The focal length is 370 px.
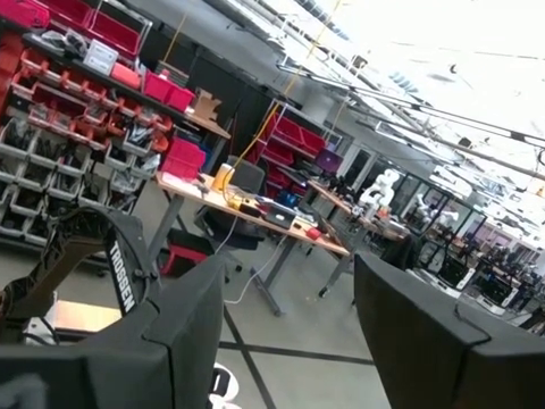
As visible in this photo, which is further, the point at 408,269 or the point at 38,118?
the point at 408,269

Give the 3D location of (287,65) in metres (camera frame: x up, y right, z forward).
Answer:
(2.056, 0.221, 5.443)

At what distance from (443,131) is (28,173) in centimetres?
507.2

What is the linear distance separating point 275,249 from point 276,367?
1996mm

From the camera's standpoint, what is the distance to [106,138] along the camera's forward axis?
83.97 inches

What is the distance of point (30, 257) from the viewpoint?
217.2cm

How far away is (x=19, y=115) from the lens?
6.400 ft

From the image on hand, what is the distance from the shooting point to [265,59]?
5.346 m

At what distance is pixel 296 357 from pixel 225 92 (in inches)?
146.18

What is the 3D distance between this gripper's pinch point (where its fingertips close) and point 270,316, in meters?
3.181

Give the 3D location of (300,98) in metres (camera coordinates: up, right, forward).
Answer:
(1.607, 0.415, 5.590)

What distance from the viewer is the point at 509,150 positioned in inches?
192.50

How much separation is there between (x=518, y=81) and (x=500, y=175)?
4.614 feet

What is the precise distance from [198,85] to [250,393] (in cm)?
406.5

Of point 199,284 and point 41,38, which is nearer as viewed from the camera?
point 199,284

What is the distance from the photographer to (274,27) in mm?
5059

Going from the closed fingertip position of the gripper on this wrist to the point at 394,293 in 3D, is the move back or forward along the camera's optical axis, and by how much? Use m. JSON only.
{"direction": "back", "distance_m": 0.028}

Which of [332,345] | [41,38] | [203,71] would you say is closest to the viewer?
[41,38]

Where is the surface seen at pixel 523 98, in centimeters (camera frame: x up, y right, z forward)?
(116.0, 274.3, 412.9)

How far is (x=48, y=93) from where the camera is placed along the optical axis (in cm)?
197.9

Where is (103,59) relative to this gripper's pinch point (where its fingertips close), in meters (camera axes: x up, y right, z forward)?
(0.820, -0.937, 1.862)

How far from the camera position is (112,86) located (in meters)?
2.020

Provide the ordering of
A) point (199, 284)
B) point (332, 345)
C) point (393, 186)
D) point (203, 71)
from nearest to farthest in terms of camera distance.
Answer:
point (199, 284), point (332, 345), point (393, 186), point (203, 71)

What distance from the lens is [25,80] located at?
1927 millimetres

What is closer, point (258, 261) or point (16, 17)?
point (16, 17)

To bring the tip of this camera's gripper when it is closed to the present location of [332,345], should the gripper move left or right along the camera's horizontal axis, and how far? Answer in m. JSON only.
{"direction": "right", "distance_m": 0.515}

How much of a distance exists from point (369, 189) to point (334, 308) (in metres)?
1.341
